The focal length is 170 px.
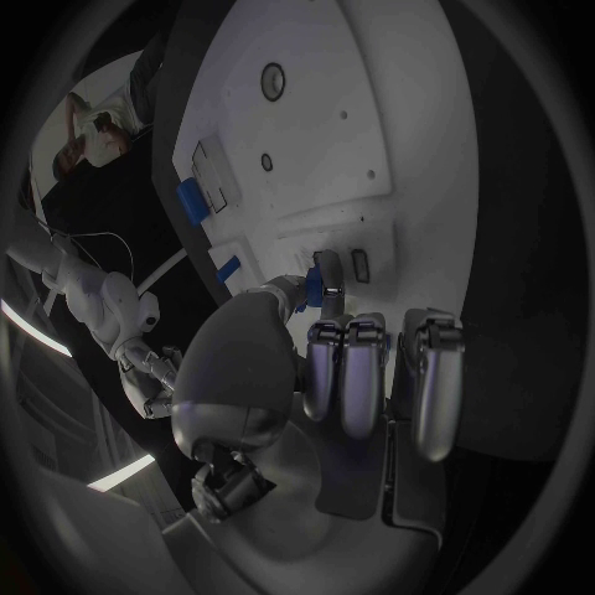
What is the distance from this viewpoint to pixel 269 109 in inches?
3.56

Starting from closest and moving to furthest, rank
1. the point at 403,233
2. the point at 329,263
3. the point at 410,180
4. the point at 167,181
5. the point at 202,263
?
the point at 410,180 < the point at 403,233 < the point at 329,263 < the point at 167,181 < the point at 202,263

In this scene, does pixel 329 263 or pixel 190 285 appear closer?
pixel 329 263

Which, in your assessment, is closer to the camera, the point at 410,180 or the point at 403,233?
the point at 410,180

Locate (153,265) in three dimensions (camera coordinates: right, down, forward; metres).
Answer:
(-1.389, -0.250, 1.241)

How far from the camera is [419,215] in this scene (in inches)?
3.24

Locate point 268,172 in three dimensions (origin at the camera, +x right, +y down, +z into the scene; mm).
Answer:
(-26, -84, 126)

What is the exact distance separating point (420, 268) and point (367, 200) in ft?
0.17

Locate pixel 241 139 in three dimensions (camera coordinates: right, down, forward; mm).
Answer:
(-53, -115, 123)

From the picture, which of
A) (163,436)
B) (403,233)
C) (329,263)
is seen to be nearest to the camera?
(403,233)

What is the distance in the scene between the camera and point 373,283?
124 millimetres

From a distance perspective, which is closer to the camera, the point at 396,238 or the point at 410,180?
the point at 410,180

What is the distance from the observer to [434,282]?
0.317 feet

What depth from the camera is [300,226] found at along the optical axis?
151 mm

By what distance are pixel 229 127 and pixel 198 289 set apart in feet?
5.99

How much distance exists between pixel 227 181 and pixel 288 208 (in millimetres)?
87

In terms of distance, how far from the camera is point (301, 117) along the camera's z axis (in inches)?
3.26

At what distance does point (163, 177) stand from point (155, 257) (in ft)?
4.43

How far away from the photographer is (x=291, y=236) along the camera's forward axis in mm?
154

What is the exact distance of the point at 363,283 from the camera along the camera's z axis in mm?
130

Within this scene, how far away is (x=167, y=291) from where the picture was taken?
136.3 cm

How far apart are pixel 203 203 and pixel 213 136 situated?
115mm

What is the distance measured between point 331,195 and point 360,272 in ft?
0.17
